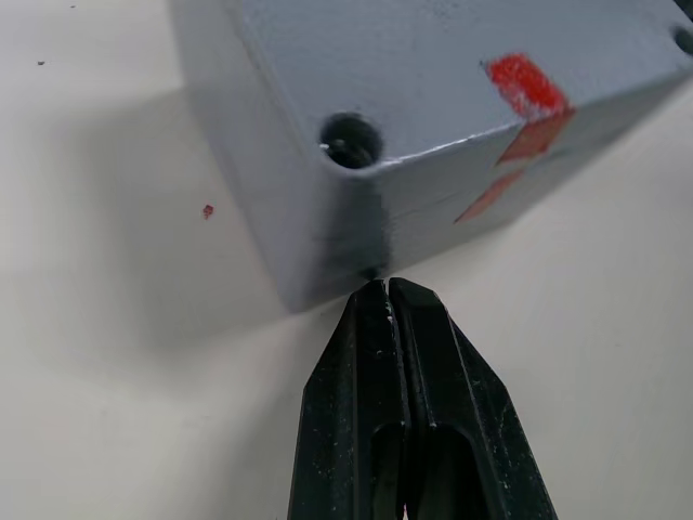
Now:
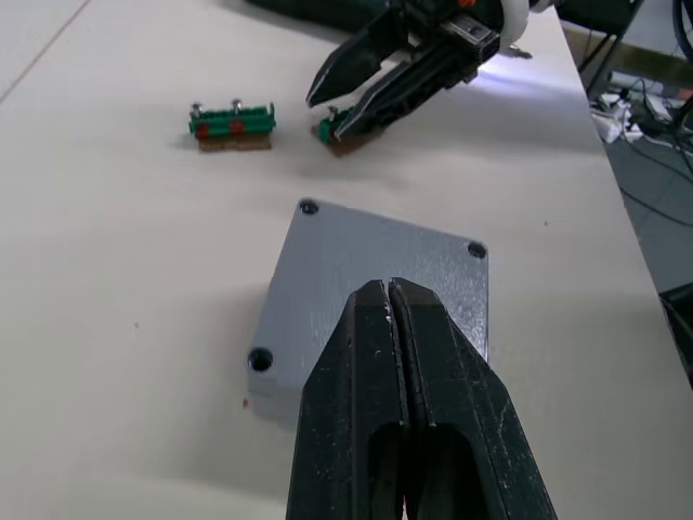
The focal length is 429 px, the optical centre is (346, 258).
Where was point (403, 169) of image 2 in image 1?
out of view
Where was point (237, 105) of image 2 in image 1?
out of view
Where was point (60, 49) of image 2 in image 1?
out of view
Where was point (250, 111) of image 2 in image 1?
out of view
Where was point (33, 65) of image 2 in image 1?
out of view
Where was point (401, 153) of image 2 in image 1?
out of view
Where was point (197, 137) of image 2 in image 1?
out of view
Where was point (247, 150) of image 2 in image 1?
out of view
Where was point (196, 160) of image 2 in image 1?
out of view
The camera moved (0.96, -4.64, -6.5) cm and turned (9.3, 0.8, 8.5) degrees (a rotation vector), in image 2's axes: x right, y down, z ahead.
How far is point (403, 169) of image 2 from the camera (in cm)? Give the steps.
In image 1: out of view, so can't triangulate
Depth by eye: about 26.0 cm
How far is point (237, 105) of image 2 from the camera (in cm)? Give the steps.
In image 1: out of view, so can't triangulate
Depth by eye: about 24.1 cm
